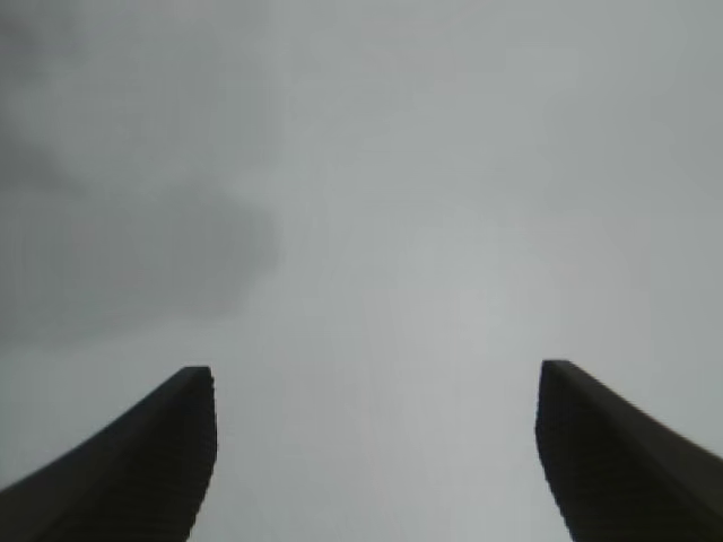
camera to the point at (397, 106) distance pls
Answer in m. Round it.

0.29 m

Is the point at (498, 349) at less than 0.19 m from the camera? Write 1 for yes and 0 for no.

0

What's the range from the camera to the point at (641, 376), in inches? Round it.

12 in

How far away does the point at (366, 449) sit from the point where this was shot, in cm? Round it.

29 cm

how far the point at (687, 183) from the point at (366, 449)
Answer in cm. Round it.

22 cm

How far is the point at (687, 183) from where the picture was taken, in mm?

316 mm

